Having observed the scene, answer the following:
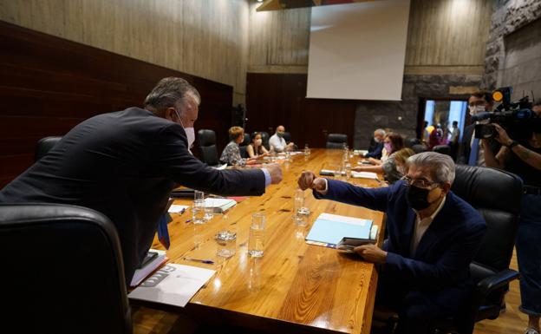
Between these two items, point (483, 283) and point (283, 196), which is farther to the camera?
point (283, 196)

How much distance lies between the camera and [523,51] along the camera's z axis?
18.3ft

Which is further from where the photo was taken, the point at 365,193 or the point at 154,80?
the point at 154,80

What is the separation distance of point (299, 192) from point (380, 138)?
436 centimetres

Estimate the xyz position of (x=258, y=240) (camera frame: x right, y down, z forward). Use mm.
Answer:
(-54, 337, 1515)

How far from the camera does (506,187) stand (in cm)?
173

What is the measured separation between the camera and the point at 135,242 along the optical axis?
1095mm

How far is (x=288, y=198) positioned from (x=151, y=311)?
1.24 m

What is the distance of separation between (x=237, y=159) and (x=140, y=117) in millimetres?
3286

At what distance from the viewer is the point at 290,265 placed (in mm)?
1353

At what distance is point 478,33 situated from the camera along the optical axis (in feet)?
26.3

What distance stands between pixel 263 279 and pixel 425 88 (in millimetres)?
8554

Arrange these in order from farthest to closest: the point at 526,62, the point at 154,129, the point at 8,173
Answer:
the point at 526,62
the point at 8,173
the point at 154,129

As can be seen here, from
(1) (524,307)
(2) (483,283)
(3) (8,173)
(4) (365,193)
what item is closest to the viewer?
(2) (483,283)

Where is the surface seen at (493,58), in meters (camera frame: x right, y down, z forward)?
(4.76, -2.31, 7.05)

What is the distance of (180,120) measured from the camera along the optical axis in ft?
4.56

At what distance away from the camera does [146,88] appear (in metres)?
5.93

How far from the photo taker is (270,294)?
113cm

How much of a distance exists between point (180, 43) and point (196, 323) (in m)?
6.35

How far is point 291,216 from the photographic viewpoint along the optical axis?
2.04m

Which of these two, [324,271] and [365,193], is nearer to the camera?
[324,271]

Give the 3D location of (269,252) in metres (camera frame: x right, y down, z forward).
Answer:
(-0.01, 0.38, 1.47)

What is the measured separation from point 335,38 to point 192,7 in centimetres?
376
